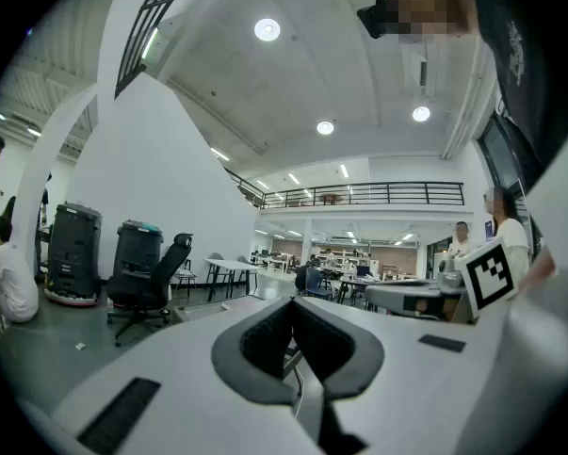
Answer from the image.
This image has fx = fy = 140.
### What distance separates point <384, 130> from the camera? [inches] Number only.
151.3

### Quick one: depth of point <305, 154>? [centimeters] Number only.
553.3

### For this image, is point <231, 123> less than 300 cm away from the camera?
no

